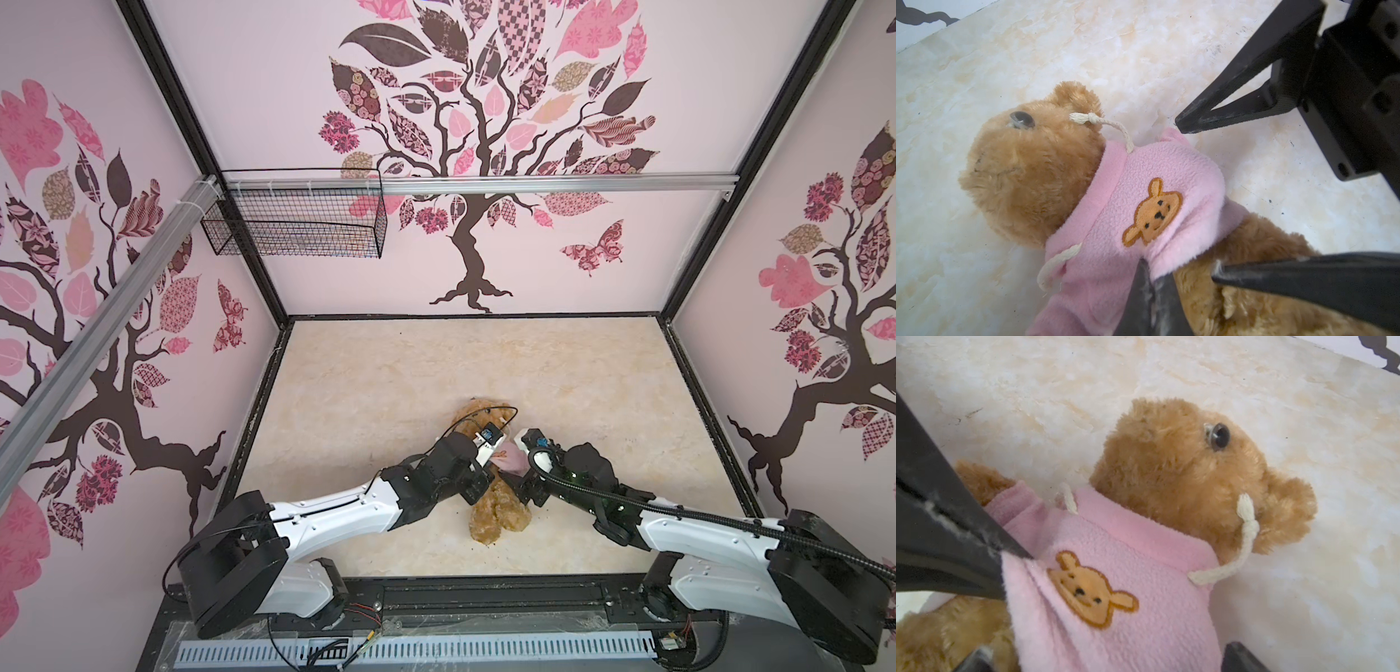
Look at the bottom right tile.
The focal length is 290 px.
Prompt: After going 2 inches forward, am I still short of the teddy bear at (1188, 474)?
Response: yep

Prompt: For the fingers to point straight at the teddy bear at (1188, 474), how much horizontal and vertical travel is needed?
Response: 1.8 inches to the right; 1.0 inches up

Prompt: How far off are the gripper fingertips from the pink shirt at (1121, 653)?
Response: 0.3 inches

